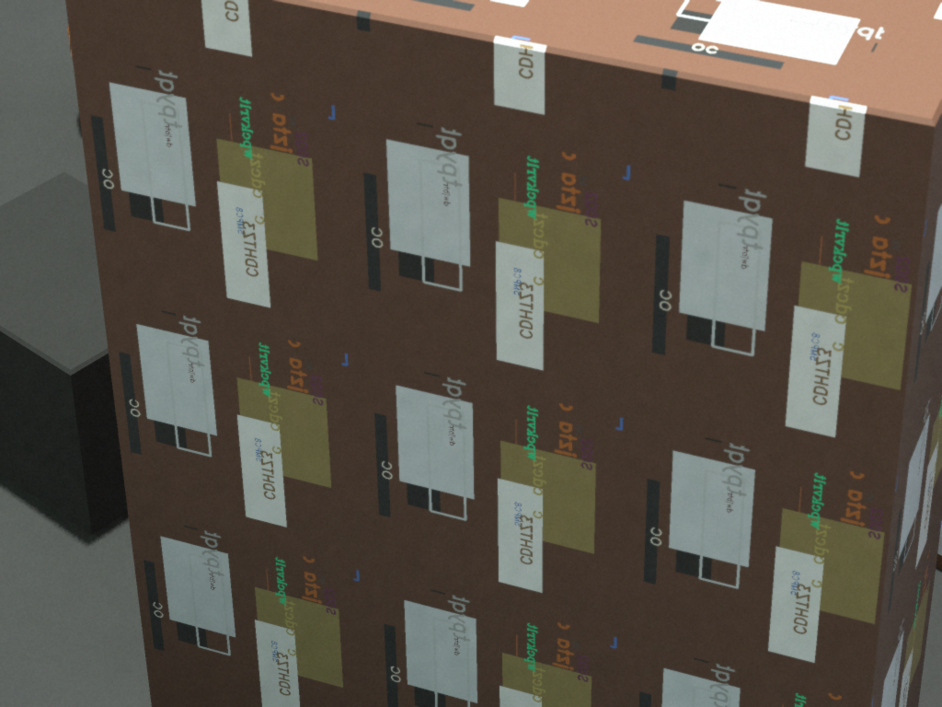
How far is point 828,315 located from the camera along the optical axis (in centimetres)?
45.5

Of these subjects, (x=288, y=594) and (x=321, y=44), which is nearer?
(x=321, y=44)

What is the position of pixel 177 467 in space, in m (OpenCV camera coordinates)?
(-0.060, 0.023, 0.539)

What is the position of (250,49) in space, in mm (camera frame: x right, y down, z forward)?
(-39, -54, 468)

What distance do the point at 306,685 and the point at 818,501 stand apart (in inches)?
5.39

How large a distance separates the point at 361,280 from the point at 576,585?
77 millimetres

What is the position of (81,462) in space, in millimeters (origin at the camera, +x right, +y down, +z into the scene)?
(-94, 26, 630)

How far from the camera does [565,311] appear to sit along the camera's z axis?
18.75 inches

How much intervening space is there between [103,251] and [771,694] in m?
0.157

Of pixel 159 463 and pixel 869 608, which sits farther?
pixel 159 463

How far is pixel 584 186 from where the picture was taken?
0.458m

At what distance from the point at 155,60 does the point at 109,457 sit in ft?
0.590

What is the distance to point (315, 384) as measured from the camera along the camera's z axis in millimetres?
510

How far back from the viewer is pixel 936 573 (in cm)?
63.0

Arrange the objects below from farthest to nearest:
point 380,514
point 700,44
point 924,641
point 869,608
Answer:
1. point 924,641
2. point 380,514
3. point 869,608
4. point 700,44

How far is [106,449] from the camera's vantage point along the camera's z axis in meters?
0.635

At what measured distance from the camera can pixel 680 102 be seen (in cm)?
44.1

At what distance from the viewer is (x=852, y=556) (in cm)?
48.4

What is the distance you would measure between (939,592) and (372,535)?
16.4 cm

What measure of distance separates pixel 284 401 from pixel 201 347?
0.77 inches

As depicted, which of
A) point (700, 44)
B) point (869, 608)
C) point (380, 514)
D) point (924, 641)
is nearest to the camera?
point (700, 44)

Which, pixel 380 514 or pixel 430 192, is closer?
pixel 430 192

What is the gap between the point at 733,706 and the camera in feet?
1.701
